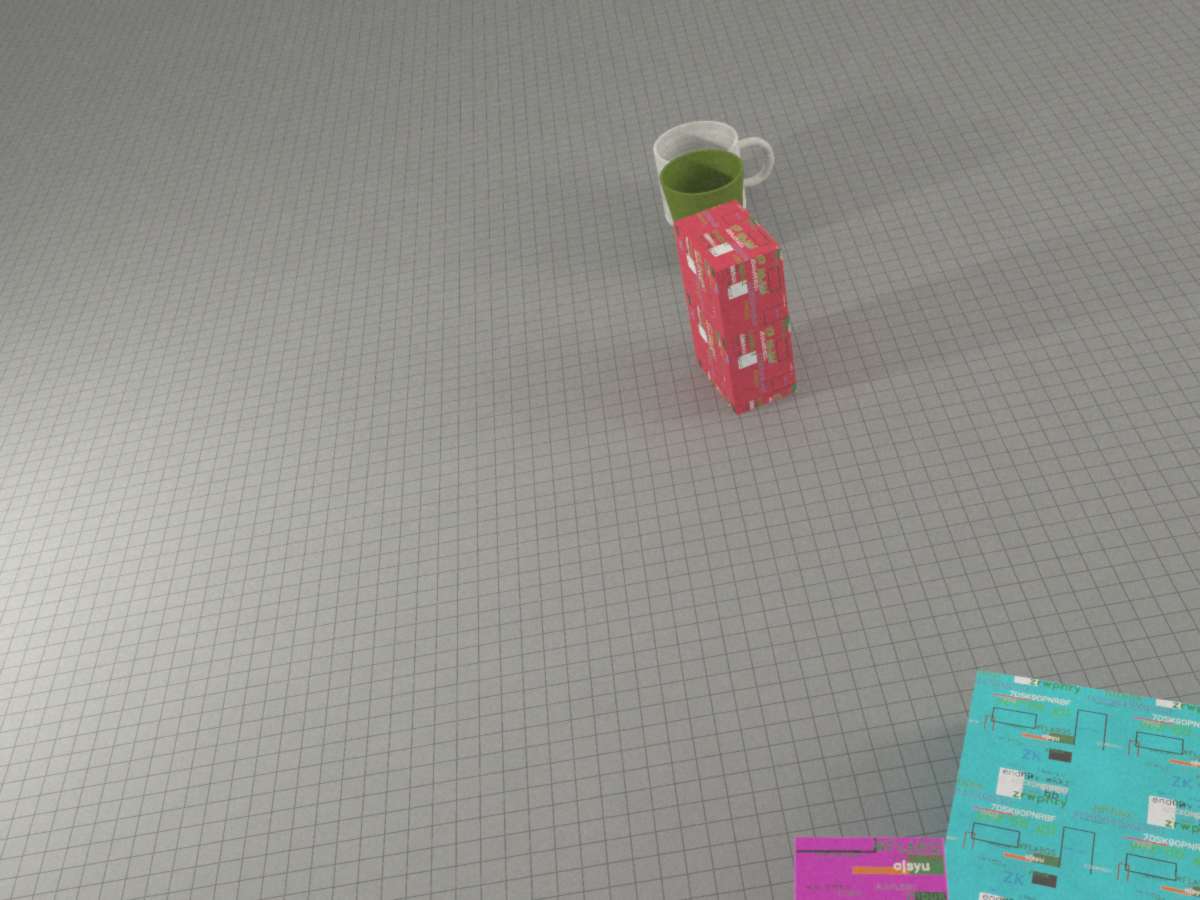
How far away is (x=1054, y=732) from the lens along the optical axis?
0.825 meters

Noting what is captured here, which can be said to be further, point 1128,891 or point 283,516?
point 283,516

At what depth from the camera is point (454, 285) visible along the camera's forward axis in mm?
1429

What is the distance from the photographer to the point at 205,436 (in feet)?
4.303

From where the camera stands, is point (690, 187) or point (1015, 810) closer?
point (1015, 810)

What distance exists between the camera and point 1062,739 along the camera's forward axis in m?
0.820

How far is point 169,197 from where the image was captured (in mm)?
1703

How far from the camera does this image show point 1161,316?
46.46 inches

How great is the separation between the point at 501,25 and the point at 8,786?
128.9 cm

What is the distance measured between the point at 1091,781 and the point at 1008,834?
6.4cm

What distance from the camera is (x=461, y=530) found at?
1144 mm

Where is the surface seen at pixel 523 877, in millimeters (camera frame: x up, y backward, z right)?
(-290, -885, -52)

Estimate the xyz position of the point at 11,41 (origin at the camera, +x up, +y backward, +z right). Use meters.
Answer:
(0.698, -2.228, -1.006)

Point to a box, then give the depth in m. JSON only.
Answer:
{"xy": [737, 305], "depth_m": 1.110}

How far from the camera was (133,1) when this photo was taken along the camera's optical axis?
7.417 feet

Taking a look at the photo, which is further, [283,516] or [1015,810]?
[283,516]

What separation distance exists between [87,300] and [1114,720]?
1.233m

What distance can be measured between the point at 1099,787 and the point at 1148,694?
0.136 metres
